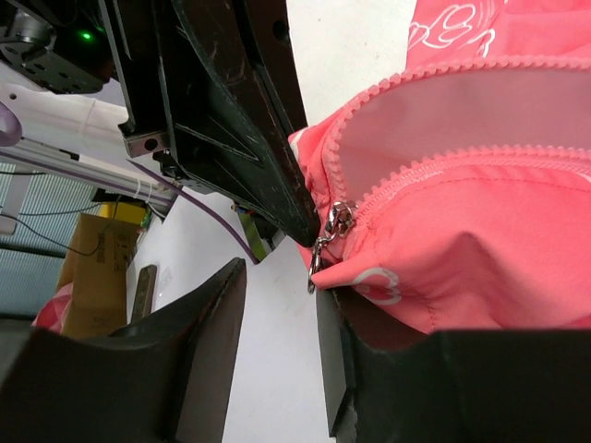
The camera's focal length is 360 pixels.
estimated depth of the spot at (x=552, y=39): 7.5 inches
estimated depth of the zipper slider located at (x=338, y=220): 4.8 inches
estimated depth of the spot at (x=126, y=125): 6.6 inches
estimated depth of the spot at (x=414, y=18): 12.6 inches
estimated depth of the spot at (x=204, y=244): 25.4 inches
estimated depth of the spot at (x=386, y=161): 4.6 inches
